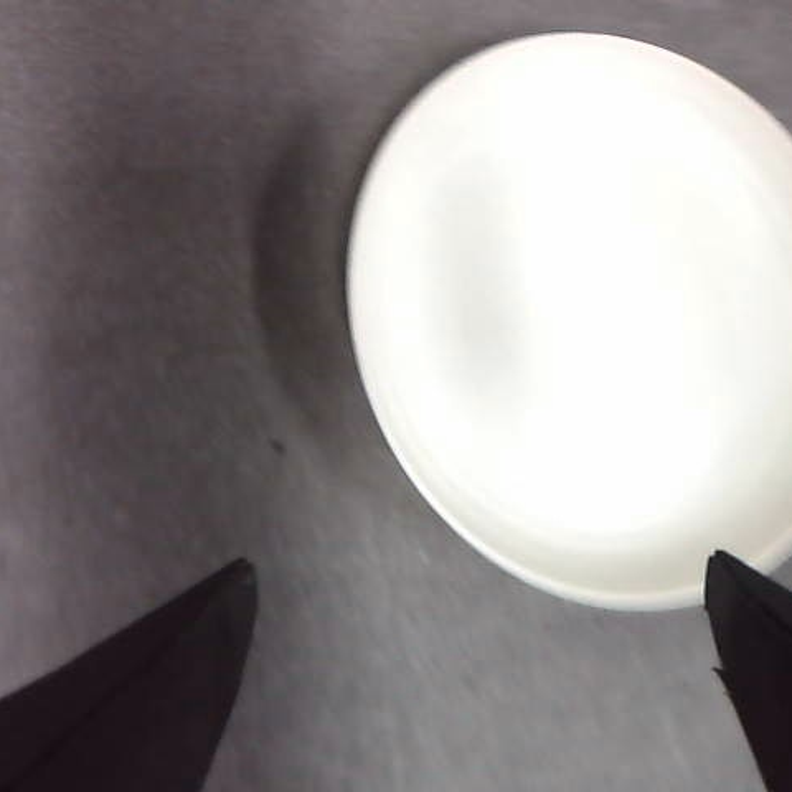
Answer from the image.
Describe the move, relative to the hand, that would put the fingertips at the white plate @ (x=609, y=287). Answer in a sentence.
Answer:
Seen from the gripper's frame, the fingertips reach the white plate by moving 48 millimetres right, 9 millimetres up and 184 millimetres forward.
